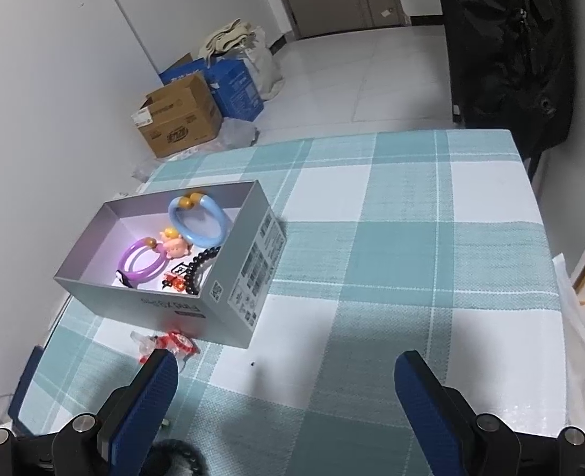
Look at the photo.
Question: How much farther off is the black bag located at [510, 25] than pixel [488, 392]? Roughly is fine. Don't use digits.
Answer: thirteen centimetres

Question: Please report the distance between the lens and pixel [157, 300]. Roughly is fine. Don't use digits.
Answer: nineteen centimetres

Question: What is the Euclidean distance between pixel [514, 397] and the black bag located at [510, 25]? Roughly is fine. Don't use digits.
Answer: thirty-nine centimetres

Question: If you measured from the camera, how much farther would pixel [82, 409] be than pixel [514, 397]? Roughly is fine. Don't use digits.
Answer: eight centimetres

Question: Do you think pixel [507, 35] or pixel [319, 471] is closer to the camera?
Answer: pixel [319, 471]

